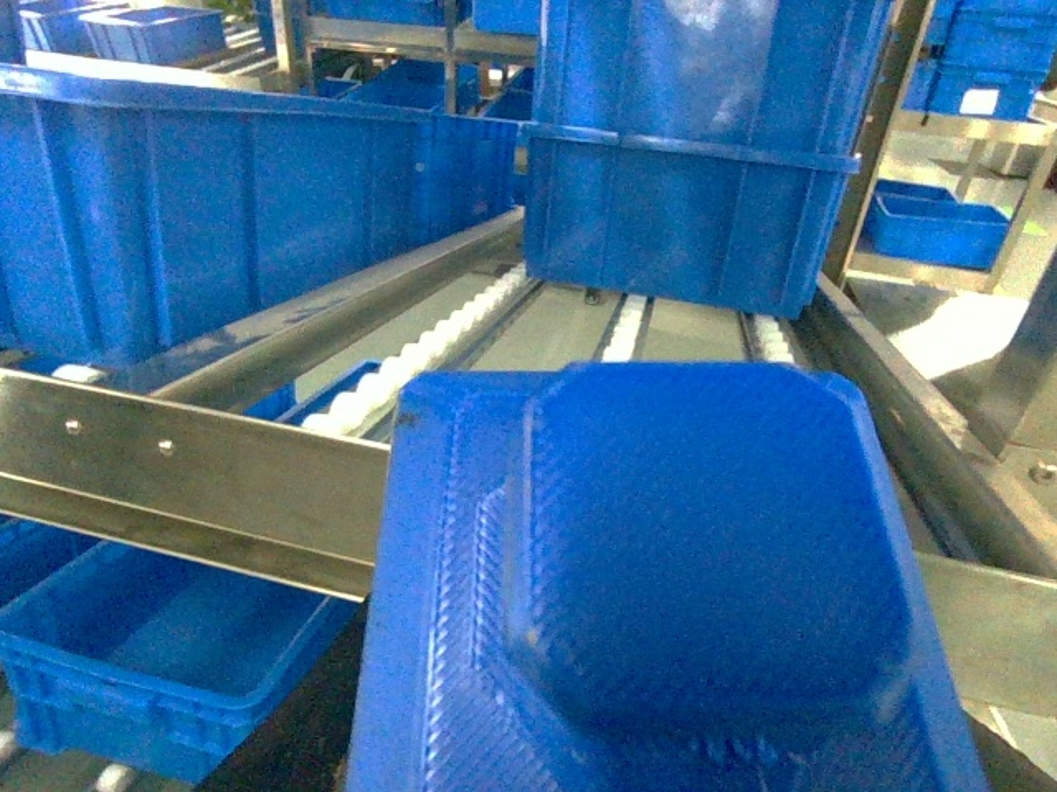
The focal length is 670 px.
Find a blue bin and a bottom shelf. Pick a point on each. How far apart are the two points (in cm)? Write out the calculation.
Blue bin: at (694, 164), depth ≈ 68.1 cm
Bottom shelf: at (184, 479), depth ≈ 35.2 cm
Offset across the image ≈ 45.0 cm
Depth offset = 68.1 − 35.2 = 32.9 cm
Distance = √(offset across the image² + depth offset²) = √(45.0² + 32.9²) = 55.7 cm
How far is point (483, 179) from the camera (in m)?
0.976
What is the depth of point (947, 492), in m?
0.392
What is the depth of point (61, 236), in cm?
38.3
